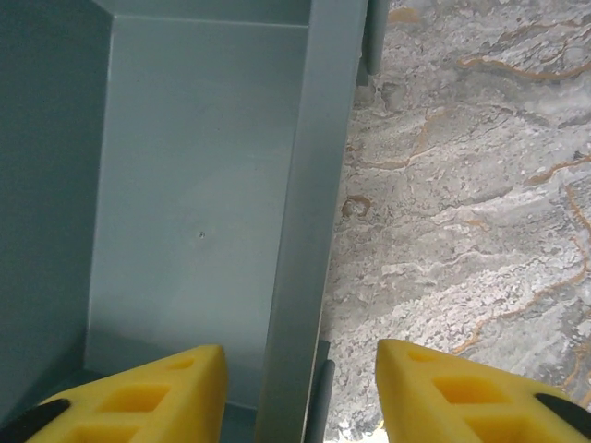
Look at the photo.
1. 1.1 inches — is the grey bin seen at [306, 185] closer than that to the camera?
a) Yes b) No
b)
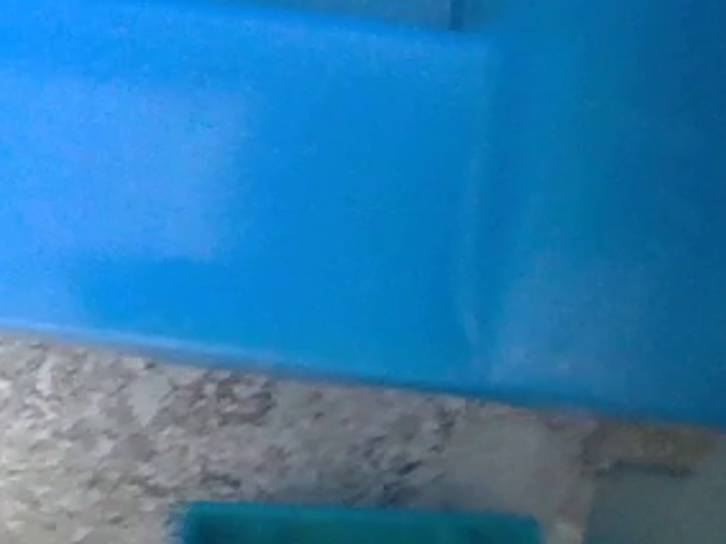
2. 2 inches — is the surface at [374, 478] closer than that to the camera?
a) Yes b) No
b)
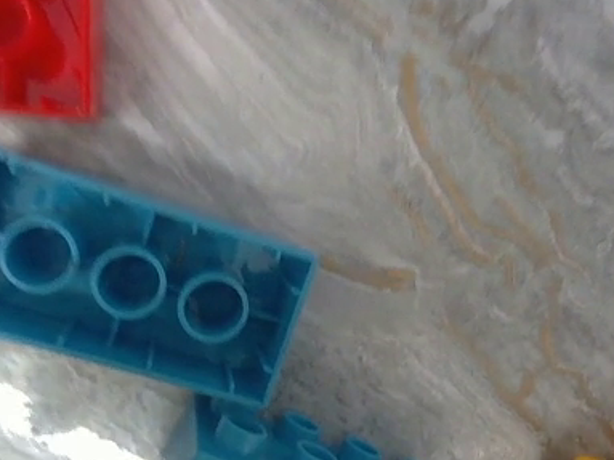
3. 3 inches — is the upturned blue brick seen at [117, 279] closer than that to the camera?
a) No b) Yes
a)
